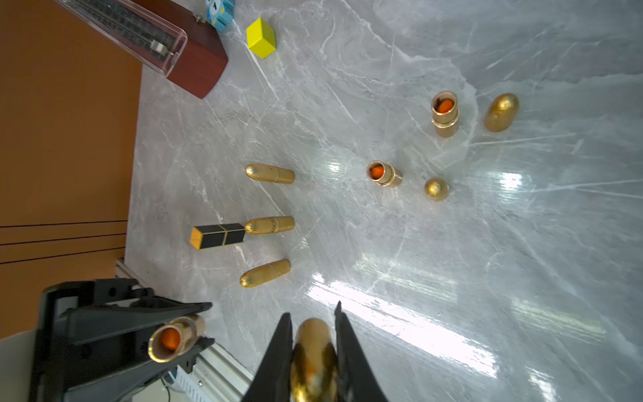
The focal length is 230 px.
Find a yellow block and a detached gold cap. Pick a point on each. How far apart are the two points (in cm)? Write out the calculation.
Yellow block: at (262, 42), depth ~ 31.5 cm
Detached gold cap: at (275, 223), depth ~ 27.0 cm
Difference in the image plane ~ 23.2 cm
Depth difference = 31.5 - 27.0 = 4.5 cm
Total distance = sqrt(difference in the image plane**2 + depth difference**2) = sqrt(23.2**2 + 4.5**2) = 23.6 cm
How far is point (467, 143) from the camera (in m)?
0.201
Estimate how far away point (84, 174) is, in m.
0.545
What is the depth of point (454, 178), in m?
0.205
